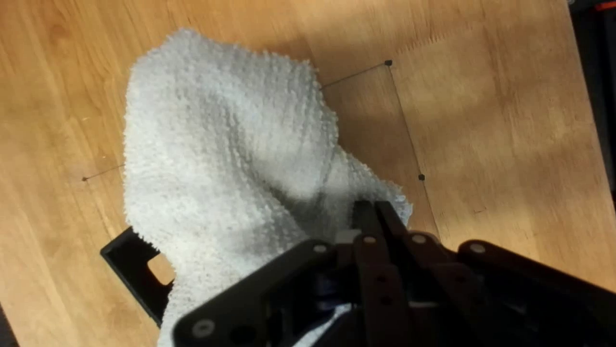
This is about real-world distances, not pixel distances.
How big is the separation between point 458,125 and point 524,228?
0.109 metres

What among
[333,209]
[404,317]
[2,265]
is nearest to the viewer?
[404,317]

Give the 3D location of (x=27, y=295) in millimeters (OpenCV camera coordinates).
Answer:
(-297, 126, 372)

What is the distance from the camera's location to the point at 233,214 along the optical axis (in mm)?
149

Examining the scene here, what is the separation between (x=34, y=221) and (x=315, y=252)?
1.216ft

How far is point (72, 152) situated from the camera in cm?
34.3

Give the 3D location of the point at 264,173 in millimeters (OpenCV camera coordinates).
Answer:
(-20, -1, 157)

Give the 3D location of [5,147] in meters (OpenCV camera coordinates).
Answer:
(-0.301, -0.028, 0.350)

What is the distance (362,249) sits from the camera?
120 millimetres

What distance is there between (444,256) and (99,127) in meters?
0.337

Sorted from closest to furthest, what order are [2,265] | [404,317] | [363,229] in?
[404,317], [363,229], [2,265]

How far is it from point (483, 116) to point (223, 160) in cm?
24.6

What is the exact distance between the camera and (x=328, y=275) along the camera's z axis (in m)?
0.119

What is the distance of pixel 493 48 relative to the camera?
0.296 m

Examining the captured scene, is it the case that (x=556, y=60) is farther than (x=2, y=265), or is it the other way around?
(x=2, y=265)

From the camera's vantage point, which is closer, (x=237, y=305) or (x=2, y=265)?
(x=237, y=305)

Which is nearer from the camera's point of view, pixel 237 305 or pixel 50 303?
pixel 237 305

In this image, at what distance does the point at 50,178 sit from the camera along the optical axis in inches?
13.76

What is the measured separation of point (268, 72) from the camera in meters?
0.157

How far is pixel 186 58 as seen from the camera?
15.4 centimetres

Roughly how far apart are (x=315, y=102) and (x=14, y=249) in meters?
0.387

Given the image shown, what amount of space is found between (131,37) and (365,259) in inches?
12.36

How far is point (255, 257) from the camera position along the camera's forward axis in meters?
0.147
